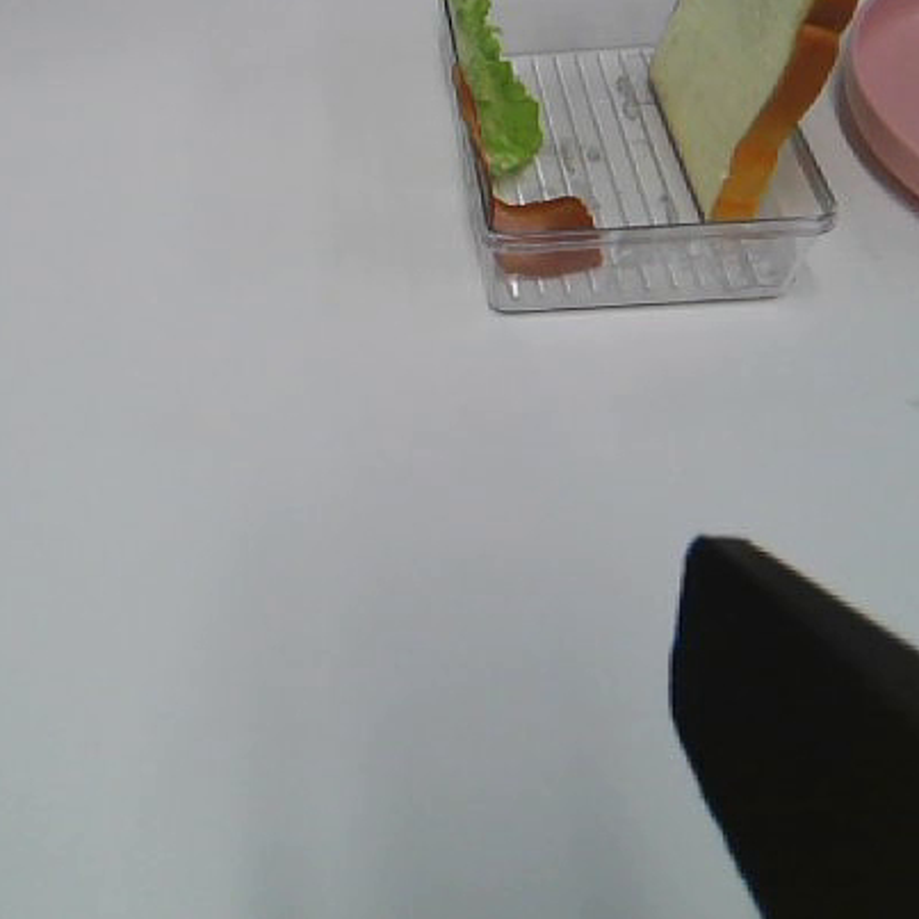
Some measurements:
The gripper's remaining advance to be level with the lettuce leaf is 40.9 cm.
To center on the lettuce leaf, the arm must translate right.
